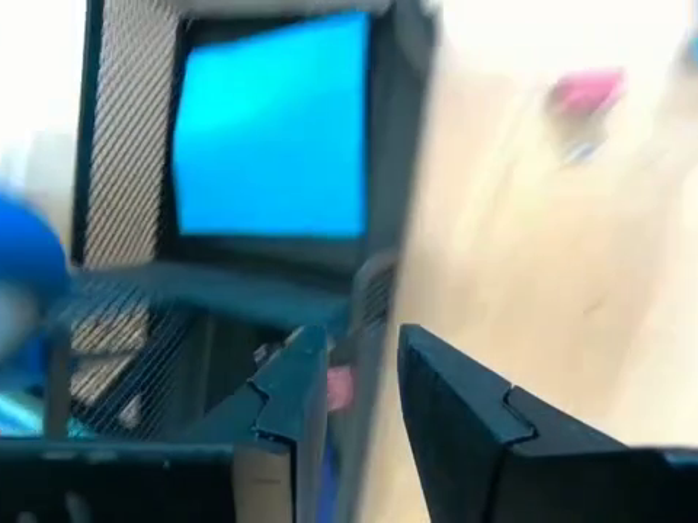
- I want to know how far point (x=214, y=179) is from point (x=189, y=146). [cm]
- 1.7 cm
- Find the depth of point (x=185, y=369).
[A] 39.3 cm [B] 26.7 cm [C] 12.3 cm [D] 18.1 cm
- [D]
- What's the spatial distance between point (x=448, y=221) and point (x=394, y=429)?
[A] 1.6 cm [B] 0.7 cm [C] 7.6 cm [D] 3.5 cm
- [C]
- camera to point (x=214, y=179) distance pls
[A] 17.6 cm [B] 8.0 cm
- [A]
